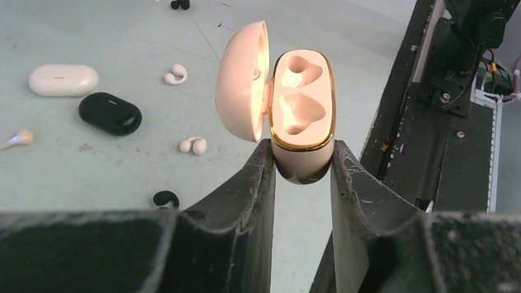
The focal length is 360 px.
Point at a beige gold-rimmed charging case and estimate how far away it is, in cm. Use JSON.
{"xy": [296, 98], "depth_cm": 12.7}
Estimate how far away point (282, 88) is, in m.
0.130
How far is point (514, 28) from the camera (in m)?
0.624
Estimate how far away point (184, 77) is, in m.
0.435
